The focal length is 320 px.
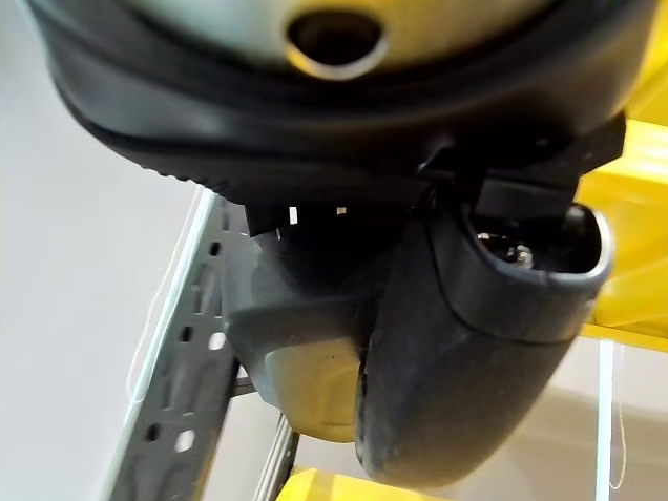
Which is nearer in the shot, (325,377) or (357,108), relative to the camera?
(357,108)

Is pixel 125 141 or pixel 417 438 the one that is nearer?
pixel 125 141

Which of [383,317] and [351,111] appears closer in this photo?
[351,111]

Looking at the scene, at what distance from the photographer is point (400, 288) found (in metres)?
0.080

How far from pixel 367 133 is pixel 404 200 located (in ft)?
0.060

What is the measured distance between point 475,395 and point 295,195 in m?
0.067

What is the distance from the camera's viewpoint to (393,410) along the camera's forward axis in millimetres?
89

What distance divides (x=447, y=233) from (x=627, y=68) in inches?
1.55

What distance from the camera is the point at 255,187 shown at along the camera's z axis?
0.073m

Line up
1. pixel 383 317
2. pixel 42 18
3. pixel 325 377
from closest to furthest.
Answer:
pixel 42 18 → pixel 383 317 → pixel 325 377

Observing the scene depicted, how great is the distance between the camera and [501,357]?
0.071 metres

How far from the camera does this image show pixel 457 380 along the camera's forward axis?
0.076m

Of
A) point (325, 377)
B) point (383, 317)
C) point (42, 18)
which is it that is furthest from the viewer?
point (325, 377)

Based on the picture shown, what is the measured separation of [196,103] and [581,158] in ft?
0.237

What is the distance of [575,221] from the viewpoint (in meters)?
0.069

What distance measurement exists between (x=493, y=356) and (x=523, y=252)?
0.081 feet

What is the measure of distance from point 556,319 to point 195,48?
0.084 meters

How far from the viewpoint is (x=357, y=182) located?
0.214 ft

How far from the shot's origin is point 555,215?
0.067m

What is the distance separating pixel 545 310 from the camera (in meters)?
0.064

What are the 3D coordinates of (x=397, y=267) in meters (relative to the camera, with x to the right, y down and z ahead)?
(0.016, 0.005, 0.082)

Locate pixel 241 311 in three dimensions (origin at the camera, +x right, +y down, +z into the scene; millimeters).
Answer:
(-30, 20, 104)

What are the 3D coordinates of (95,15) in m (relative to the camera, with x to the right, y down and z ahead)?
(-0.035, -0.035, 0.049)
